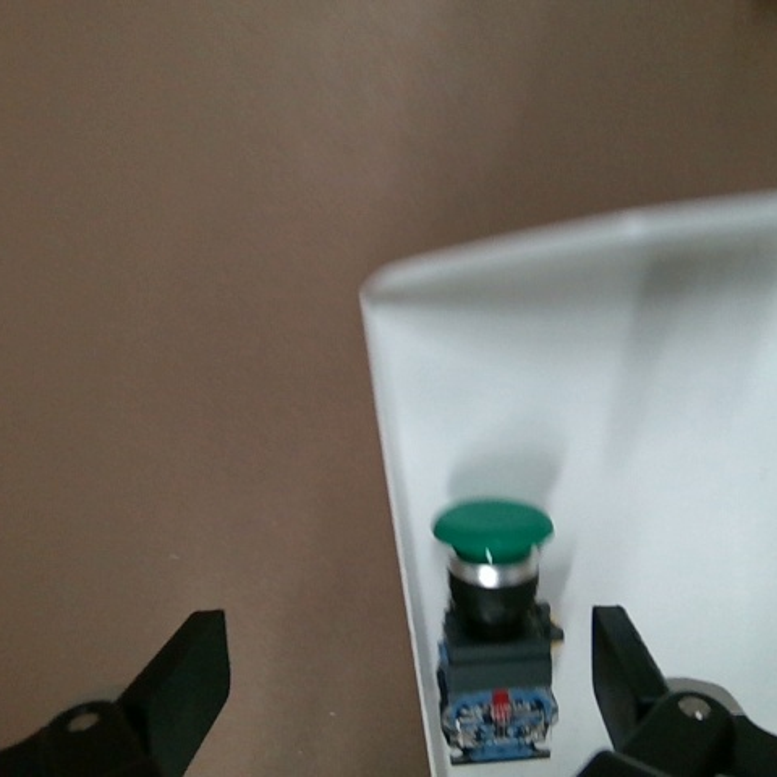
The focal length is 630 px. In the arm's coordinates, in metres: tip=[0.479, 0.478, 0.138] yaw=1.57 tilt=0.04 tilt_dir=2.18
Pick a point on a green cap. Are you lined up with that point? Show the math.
Green cap: at (484, 530)
Spot straight below the gripper: (415, 492)
Error right in the picture ≈ 0.028 m
Error up in the picture ≈ -0.004 m
Picture right, in the arm's axes = (cos(yaw), sin(yaw)) = (cos(1.57), sin(1.57)) = (0.001, 1.000)
Picture up, in the arm's axes = (-sin(yaw), cos(yaw)) = (-1.000, 0.001)
Move = error right × picture right + error up × picture up = 0.028 × (0.001, 1.000) + (-0.004) × (-1.000, 0.001) = (0.004, 0.028) m
Goal = tip + move = (0.479, 0.478) + (0.004, 0.028) = (0.483, 0.506) m
Length of the move = √(0.004² + 0.028²) = 0.028 m
Lined up (within 0.02 m)? 0.028 ≥ 0.02, so no
